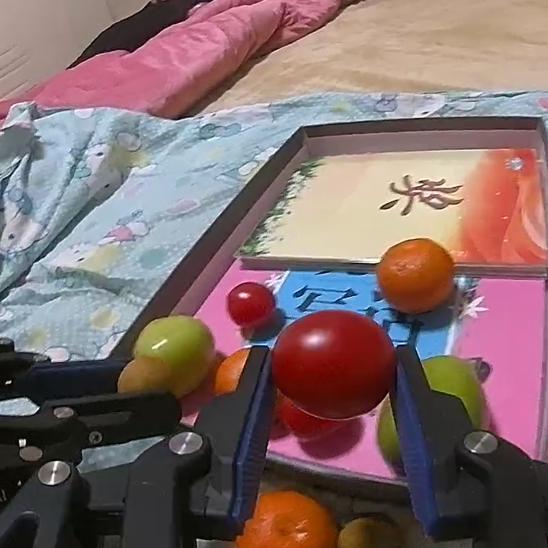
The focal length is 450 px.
**If something is placed just left of the glossy red tomato @ [334, 362] in the picture, is it on the side of the glossy red tomato @ [334, 362] that faces the green round fruit @ [450, 375]?**
no

**Two claims: the glossy red tomato @ [334, 362] is to the left of the green round fruit @ [450, 375], or the glossy red tomato @ [334, 362] is to the right of the green round fruit @ [450, 375], from the camera's view. Which direction appears in the true claim: right or left?**
left

